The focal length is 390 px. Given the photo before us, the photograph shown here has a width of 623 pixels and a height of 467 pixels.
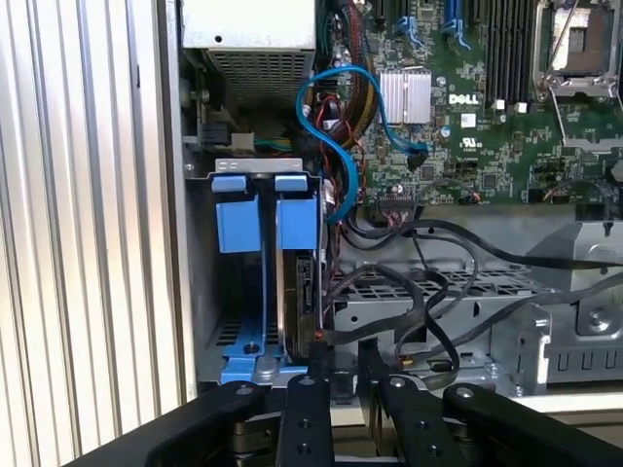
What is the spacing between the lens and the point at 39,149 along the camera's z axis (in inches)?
12.91

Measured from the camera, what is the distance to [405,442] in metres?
0.08

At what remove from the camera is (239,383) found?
0.374 ft

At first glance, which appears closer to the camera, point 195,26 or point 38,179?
point 195,26

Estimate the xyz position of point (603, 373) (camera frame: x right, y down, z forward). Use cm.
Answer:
(22.2, 10.2, 28.9)

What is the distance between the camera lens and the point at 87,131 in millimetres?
329

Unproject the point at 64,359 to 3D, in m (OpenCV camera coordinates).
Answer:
(-0.226, 0.111, 0.351)

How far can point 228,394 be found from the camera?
0.11 metres

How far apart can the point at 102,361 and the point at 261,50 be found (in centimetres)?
31.6

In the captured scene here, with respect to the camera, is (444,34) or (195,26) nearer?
(195,26)

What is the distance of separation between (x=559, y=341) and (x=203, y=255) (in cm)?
26.4

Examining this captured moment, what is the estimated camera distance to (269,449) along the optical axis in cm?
10.5

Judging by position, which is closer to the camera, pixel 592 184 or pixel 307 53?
pixel 307 53

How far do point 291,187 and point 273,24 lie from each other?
7.7 cm

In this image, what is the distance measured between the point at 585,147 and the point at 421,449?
33.3cm

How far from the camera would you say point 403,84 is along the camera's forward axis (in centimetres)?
32.1

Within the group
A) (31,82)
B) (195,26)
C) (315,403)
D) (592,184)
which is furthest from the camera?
(592,184)

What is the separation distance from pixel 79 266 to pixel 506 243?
1.305 ft

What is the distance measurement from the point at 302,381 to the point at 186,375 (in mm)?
103

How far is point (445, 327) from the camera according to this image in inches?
10.88

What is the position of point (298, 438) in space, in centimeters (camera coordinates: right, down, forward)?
(-0.3, 4.4, 8.5)

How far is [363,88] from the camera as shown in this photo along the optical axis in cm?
26.3

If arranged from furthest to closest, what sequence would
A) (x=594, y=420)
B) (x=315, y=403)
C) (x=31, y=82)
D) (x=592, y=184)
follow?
(x=592, y=184), (x=31, y=82), (x=594, y=420), (x=315, y=403)
